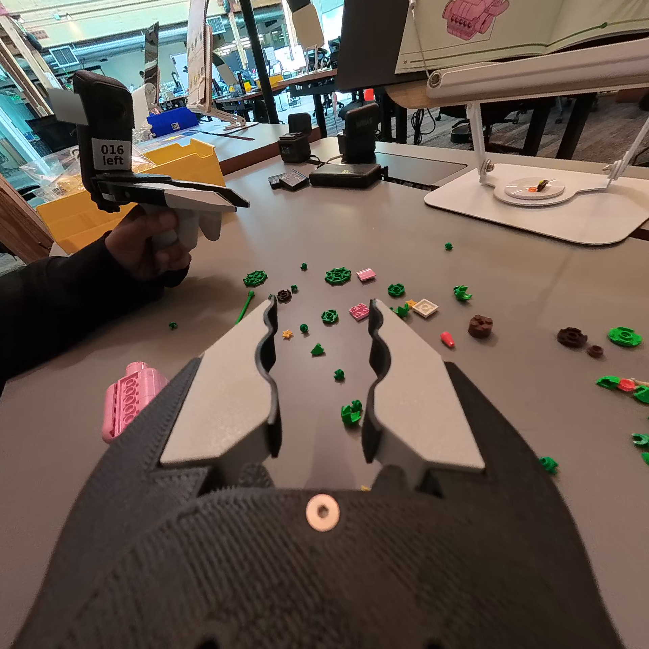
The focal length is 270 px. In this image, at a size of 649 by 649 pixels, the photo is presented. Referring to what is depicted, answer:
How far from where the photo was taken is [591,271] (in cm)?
24.0

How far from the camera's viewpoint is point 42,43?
13.981 feet

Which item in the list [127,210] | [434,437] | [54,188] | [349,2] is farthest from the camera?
[54,188]

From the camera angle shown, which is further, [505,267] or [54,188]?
[54,188]

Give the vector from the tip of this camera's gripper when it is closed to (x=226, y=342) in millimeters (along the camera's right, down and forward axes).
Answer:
(-36, 21, -53)

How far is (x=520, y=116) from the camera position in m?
2.804

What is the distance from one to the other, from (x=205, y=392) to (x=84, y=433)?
0.226m

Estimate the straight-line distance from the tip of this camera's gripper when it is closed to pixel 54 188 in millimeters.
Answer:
645

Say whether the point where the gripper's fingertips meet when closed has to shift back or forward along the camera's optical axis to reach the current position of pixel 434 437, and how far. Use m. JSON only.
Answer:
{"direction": "back", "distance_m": 0.085}

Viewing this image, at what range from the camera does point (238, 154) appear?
757mm

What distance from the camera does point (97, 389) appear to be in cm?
25.4

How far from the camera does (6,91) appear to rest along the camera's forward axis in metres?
4.181

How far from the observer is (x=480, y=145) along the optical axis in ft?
1.143

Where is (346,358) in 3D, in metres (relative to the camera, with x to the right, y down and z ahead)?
(0.018, 0.028, 0.225)

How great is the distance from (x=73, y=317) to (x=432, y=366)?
1.220 ft

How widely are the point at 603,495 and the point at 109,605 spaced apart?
19.8cm

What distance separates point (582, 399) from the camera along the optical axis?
16.8 centimetres

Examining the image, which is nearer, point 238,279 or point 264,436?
point 264,436

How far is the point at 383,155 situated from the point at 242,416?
669mm

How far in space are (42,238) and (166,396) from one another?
6.834ft

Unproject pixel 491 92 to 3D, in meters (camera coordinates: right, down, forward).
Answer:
(0.151, -0.210, 0.246)

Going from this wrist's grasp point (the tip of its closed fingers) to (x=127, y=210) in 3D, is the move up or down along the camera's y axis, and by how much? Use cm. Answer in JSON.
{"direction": "up", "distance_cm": 17.5}

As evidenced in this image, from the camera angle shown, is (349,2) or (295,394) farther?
(349,2)

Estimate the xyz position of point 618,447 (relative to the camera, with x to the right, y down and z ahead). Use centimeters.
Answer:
(15.9, 6.6, 14.7)

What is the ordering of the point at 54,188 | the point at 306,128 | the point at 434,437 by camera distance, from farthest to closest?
the point at 306,128, the point at 54,188, the point at 434,437

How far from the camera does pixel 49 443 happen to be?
0.221 meters

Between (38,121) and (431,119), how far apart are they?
4352mm
